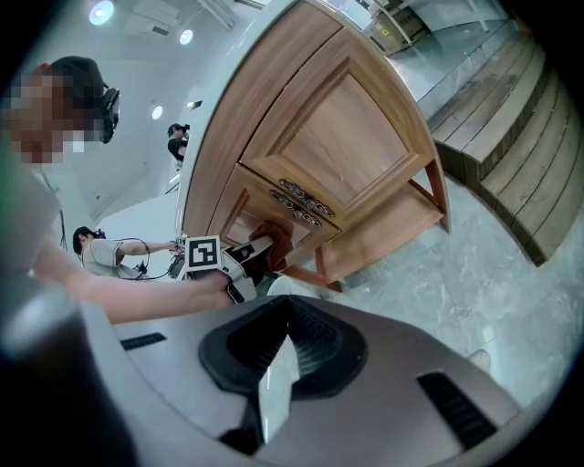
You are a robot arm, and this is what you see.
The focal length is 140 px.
The sink cabinet near <311, 137> has a depth from the camera of 185 mm.
The estimated distance from the sink cabinet near <311, 137> to pixel <280, 226> is 197 mm.
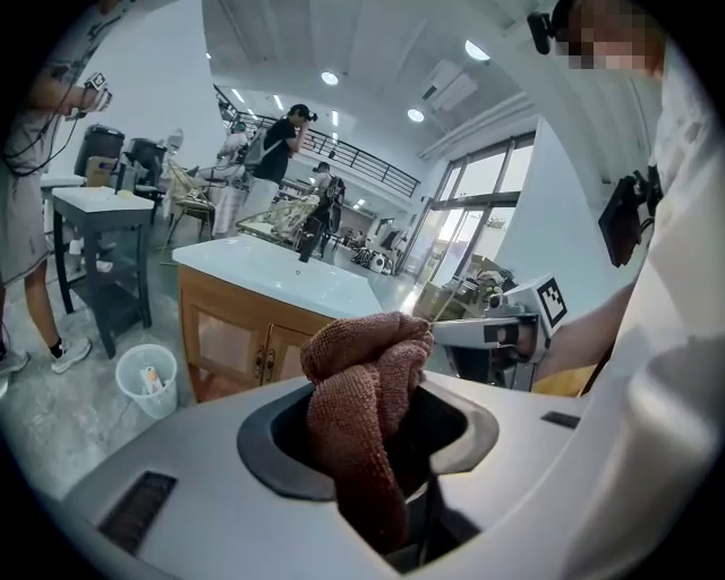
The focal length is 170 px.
The reddish-brown cloth near <366, 390> has a depth from the camera of 69 mm.
The estimated distance from pixel <503, 175> to the reddish-brown cloth near <366, 390> is 4756 mm.
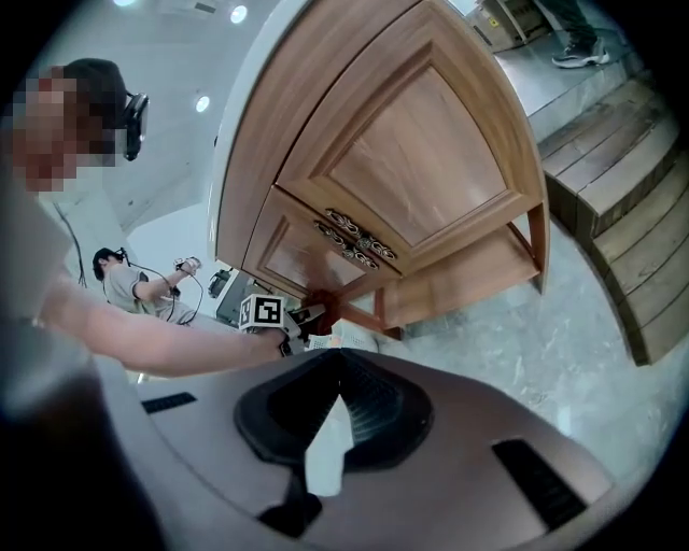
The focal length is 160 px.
The wooden sink cabinet near <419, 141> has a depth from the camera of 132 mm.
The estimated distance from pixel <308, 248> to the wooden sink cabinet near <419, 141> is 228 mm.
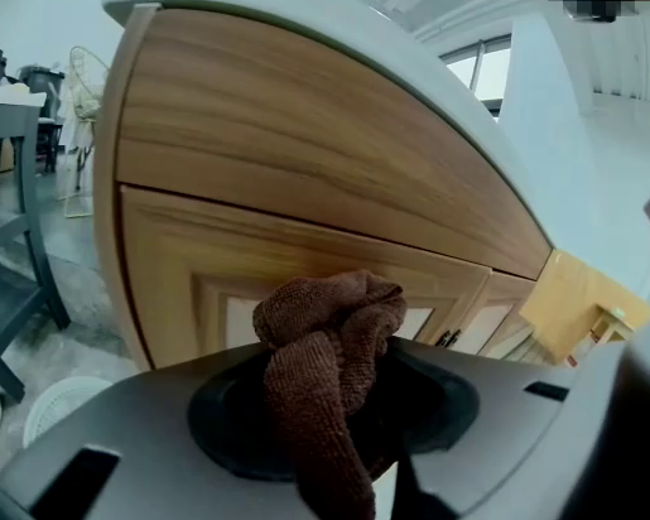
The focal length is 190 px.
The brown cloth near <327, 335> has a depth from the camera of 79 mm.
The estimated distance from the brown cloth near <327, 335> to pixel <254, 244> is 49 mm.
